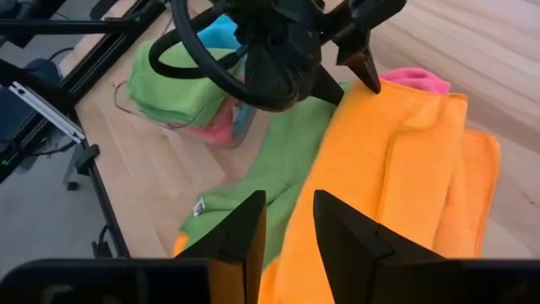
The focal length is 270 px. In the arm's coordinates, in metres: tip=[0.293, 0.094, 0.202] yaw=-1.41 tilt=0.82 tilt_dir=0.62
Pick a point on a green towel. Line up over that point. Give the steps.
Green towel: at (182, 101)
Spot straight below the gripper: (362, 235)
Offset right in the picture ≈ -0.175 m
Offset up in the picture ≈ 0.151 m
Picture right, in the arm's axes = (cos(yaw), sin(yaw)) = (cos(-1.41), sin(-1.41)) = (0.160, -0.987)
Picture up, in the arm's axes = (-sin(yaw), cos(yaw)) = (0.987, 0.160)
Move = offset right * picture right + offset up * picture up = -0.175 * (0.160, -0.987) + 0.151 * (0.987, 0.160) = (0.121, 0.197) m
Target = tip + move = (0.293, 0.094) + (0.121, 0.197) = (0.414, 0.291) m
Length of the move = sqrt(0.121^2 + 0.197^2) = 0.231 m
Already lined up (within 0.02 m)? 0.231 >= 0.02, so no
